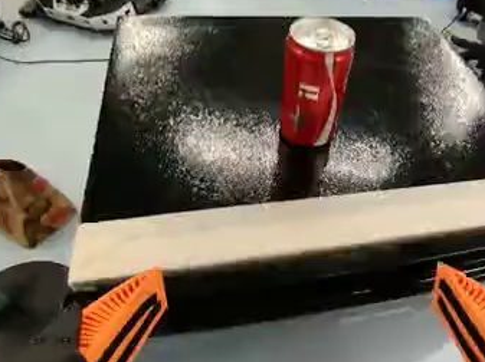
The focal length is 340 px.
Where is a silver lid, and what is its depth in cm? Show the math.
Location: (325, 35)
Endpoints: (289, 31), (354, 38)
Span in the image = √((354 − 289)² + (38 − 31)²) = 65 px
Real span ≈ 5.3 cm
Distance = focal length × real span ÷ span in the image = 340 × 5.3 ÷ 65 = 27.7 cm
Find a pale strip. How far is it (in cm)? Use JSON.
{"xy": [203, 239], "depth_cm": 27.1}
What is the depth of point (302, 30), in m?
0.28
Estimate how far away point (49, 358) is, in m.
0.11
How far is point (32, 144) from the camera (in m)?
1.32
